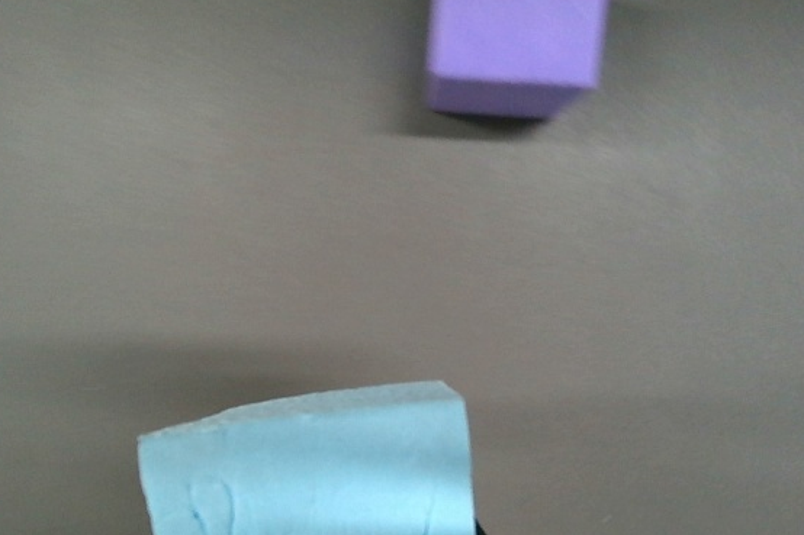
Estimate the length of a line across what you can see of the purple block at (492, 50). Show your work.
Real size ≈ 6.7 cm
Endpoints: (428, 50), (601, 50)
Size in the image = 601 − 428 = 173 px
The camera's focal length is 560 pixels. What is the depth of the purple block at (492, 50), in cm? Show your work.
Distance from the camera = focal length × real size / size in the image = 560 × 6.7 / 173 = 21.7 cm
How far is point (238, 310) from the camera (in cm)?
29.2
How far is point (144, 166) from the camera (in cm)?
28.1
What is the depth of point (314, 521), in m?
0.11
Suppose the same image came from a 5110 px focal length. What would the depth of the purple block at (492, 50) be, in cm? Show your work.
Distance from the camera = focal length × real size / size in the image = 5110 × 6.7 / 173 = 197.9 cm
